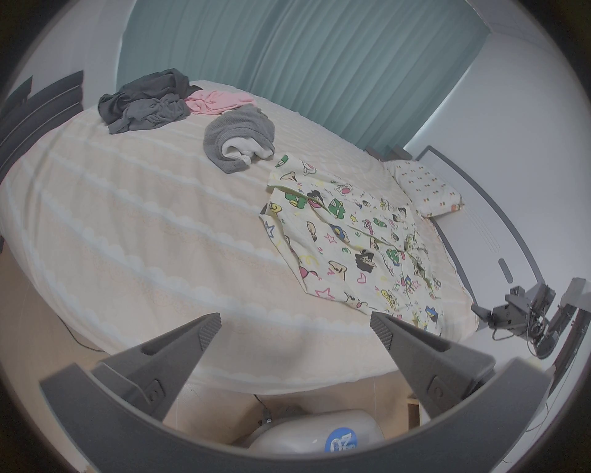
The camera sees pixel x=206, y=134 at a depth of 27.3 cm.
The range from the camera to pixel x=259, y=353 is 14.1 cm.
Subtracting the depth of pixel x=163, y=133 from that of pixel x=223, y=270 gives -9.4 cm.
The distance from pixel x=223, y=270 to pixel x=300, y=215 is 16.8 cm.
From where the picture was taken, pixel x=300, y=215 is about 28.8 cm away.
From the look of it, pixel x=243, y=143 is 27.6 cm from the camera.
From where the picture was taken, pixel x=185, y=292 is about 13.9 cm away.
